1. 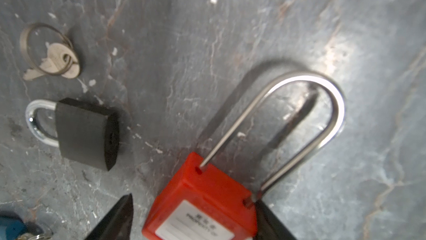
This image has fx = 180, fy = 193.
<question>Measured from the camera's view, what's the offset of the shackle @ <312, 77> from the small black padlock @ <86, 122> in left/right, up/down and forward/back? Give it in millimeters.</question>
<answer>97 mm right; 18 mm up; 18 mm back.</answer>
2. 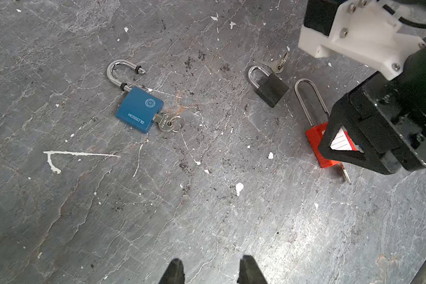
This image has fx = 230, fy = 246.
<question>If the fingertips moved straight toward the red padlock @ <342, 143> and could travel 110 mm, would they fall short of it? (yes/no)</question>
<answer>Yes.</answer>
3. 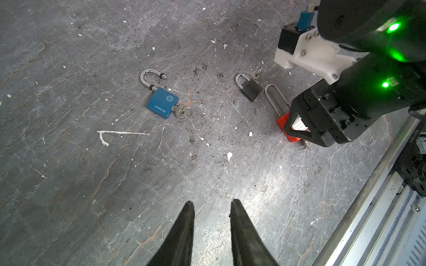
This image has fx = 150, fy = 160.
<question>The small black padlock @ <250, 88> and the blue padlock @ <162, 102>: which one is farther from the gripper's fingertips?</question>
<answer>The small black padlock.</answer>
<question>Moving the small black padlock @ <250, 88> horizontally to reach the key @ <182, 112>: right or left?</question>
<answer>Left.</answer>
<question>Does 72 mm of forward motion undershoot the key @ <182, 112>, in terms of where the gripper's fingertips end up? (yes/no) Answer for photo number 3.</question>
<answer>Yes.</answer>
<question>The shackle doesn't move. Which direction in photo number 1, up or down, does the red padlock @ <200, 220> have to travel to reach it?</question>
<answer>Up.</answer>
